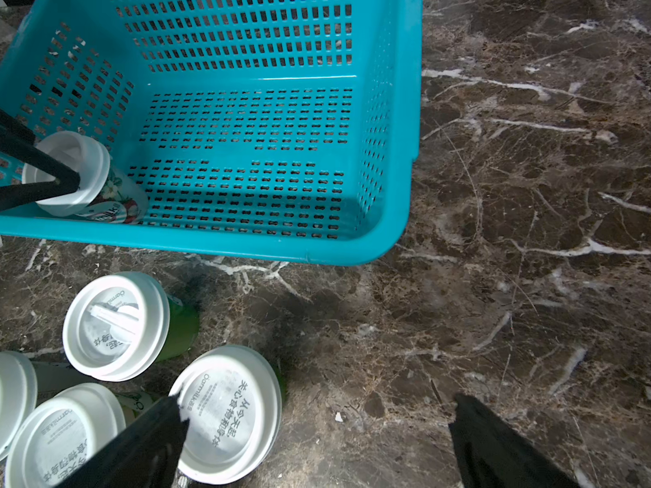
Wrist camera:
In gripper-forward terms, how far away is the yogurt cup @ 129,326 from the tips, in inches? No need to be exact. 3 inches.
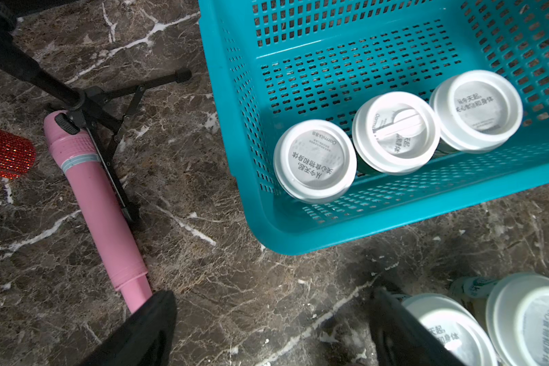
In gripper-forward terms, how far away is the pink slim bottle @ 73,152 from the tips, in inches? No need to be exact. 7 inches.
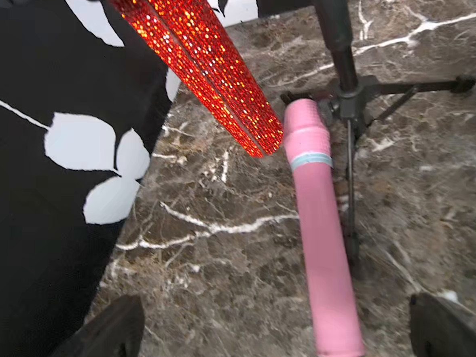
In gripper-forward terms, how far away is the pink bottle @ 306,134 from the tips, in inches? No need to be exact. 6 inches.
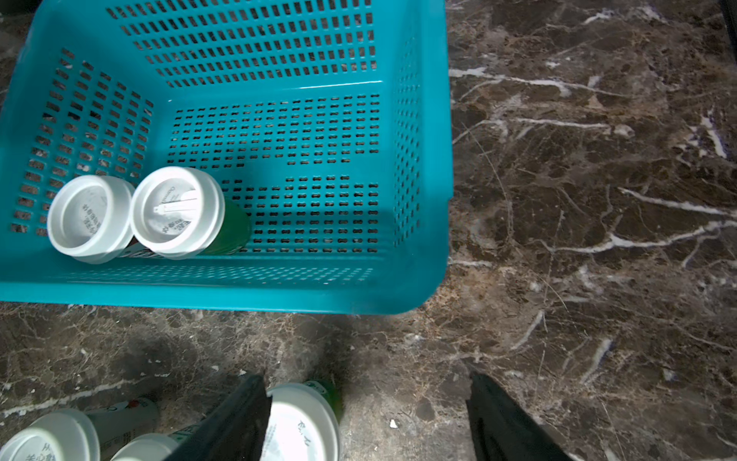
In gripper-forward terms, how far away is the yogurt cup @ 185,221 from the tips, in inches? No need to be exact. 5 inches.
